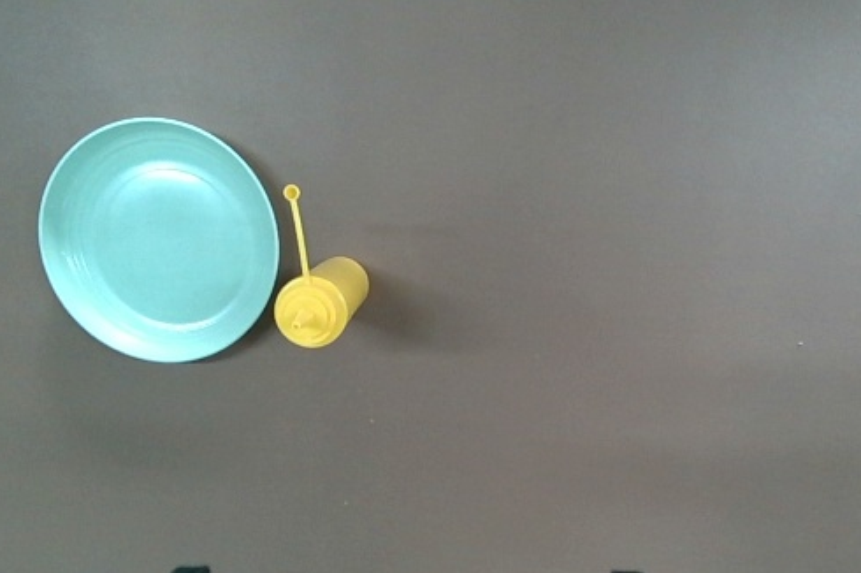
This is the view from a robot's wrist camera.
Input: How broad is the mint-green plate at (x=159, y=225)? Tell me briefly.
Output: 19.7 cm
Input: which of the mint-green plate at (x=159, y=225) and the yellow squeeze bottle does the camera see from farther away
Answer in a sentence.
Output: The mint-green plate is more distant.
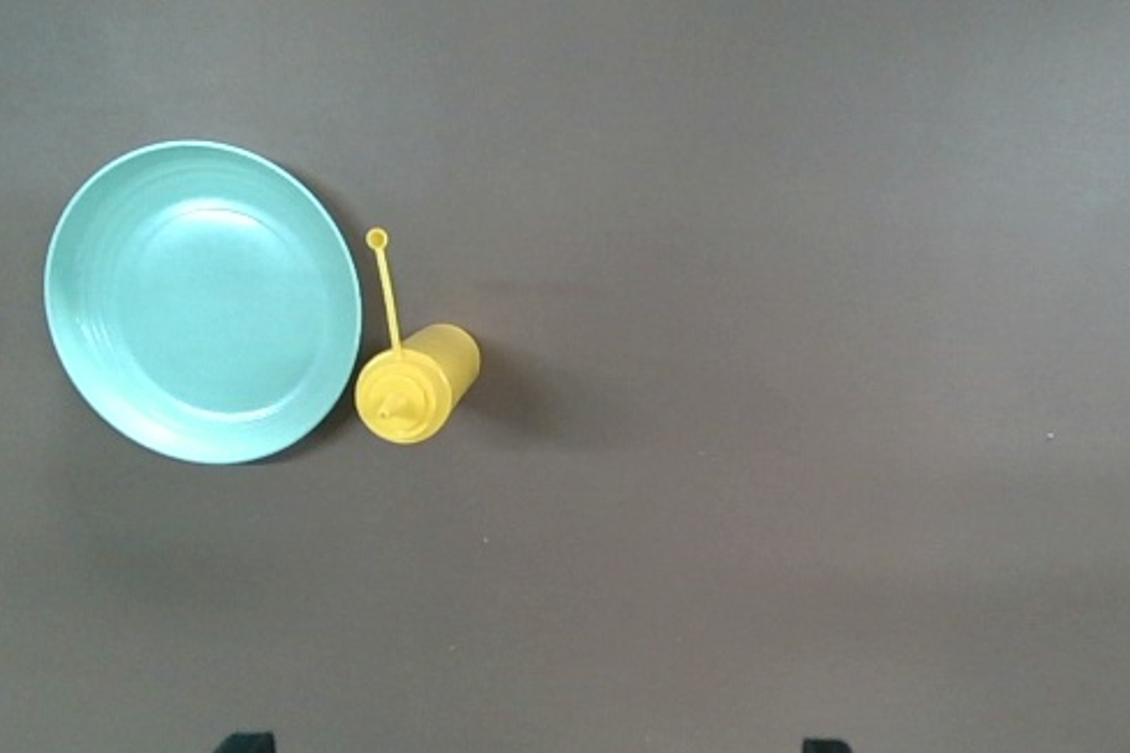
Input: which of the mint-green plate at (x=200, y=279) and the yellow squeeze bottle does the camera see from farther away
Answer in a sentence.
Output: The mint-green plate is more distant.
